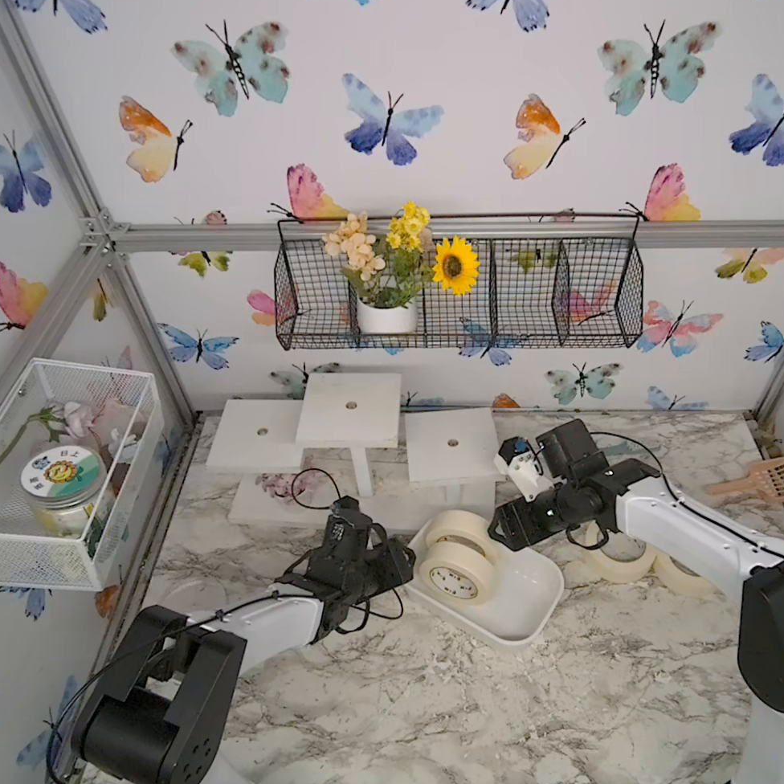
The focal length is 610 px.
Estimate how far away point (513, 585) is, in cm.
98.4
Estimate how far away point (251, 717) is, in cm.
86.0
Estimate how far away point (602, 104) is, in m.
0.836
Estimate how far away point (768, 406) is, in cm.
122.6
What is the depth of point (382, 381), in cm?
96.3
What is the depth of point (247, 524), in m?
1.066
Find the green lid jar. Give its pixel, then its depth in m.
(61, 483), 0.655 m
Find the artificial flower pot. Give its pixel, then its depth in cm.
(387, 287), 94.7 cm
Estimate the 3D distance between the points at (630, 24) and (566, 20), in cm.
8.2
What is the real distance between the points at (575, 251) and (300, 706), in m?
0.805
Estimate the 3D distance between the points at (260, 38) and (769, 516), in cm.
107.6
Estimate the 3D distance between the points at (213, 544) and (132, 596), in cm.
15.7
